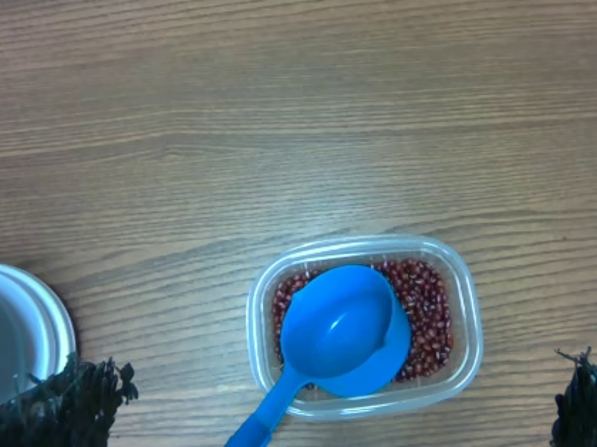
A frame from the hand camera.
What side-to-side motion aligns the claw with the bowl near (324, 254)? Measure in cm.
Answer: The side offset from the fingertips to the bowl near (324, 254) works out to 1.5 cm left.
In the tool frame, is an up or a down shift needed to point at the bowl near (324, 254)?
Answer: To aim directly at the bowl near (324, 254), the end effector must shift, in its own frame, down.
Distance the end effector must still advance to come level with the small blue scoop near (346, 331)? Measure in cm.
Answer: For the fingertips to be even with the small blue scoop near (346, 331), the arm must advance 16.0 cm.
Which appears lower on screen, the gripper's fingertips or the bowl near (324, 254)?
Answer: The gripper's fingertips are lower in the photo.
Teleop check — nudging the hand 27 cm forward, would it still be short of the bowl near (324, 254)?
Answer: No.
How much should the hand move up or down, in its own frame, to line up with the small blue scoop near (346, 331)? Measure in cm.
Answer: The up/down offset of the small blue scoop near (346, 331) from the tool axis, in gripper coordinates, is 10.8 cm down.
